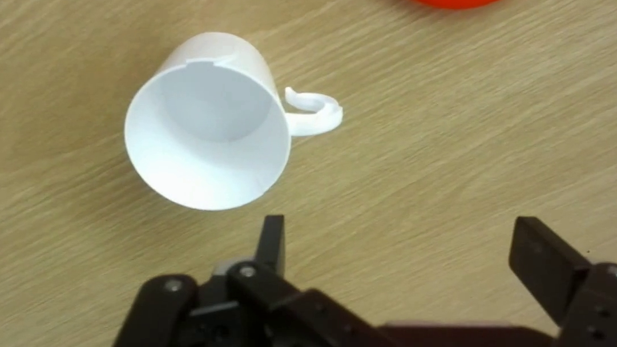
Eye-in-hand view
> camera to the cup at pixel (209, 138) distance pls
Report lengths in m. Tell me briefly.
Maybe 0.26 m.
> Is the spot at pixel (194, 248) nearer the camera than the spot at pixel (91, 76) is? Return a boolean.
false
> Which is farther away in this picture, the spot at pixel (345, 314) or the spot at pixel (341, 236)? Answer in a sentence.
It's the spot at pixel (341, 236).
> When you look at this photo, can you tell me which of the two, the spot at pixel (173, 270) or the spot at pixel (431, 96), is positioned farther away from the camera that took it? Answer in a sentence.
The spot at pixel (173, 270) is further away.
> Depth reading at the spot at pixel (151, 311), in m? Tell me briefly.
About 0.10 m from the camera.
